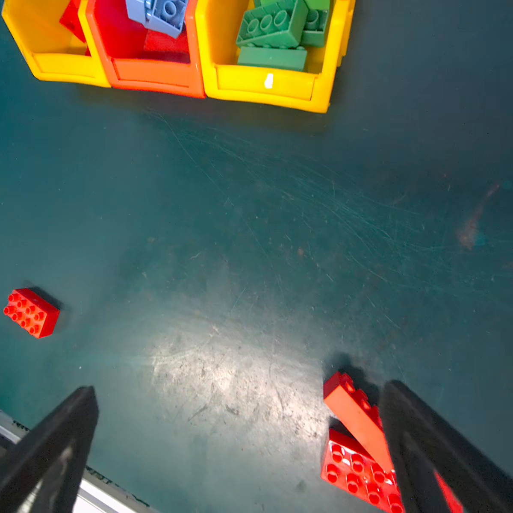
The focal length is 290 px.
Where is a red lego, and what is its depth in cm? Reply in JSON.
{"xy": [28, 308], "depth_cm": 35.1}
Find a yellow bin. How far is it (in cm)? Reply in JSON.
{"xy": [296, 89], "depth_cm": 25.8}
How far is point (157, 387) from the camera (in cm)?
31.5
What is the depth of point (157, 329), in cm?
31.9
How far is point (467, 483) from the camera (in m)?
0.061
